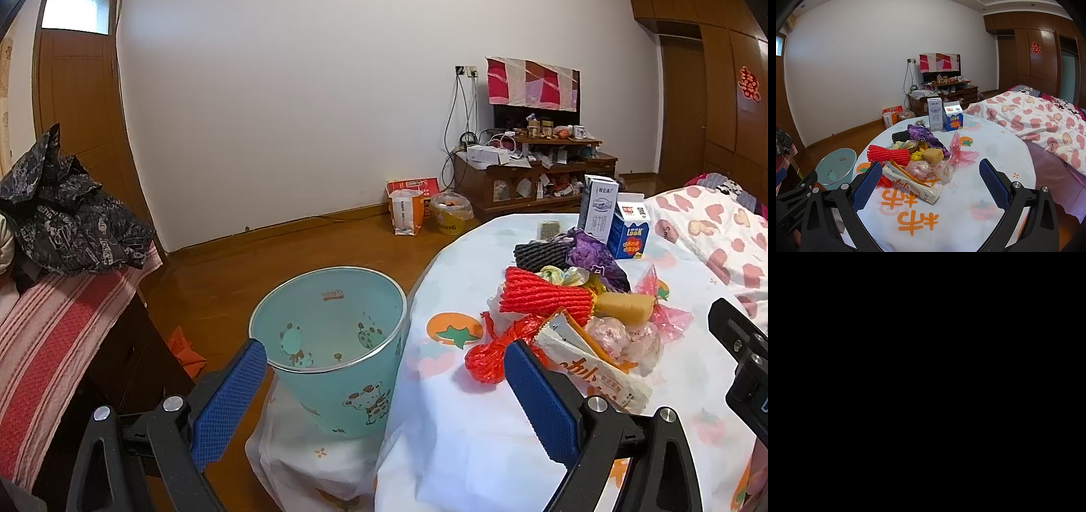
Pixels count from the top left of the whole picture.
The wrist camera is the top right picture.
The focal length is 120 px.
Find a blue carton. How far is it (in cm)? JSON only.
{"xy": [953, 119], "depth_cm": 47.5}
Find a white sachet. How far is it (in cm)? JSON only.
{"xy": [909, 179], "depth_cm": 25.8}
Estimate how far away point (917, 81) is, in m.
2.198
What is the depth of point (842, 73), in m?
1.446
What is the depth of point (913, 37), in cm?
179.5
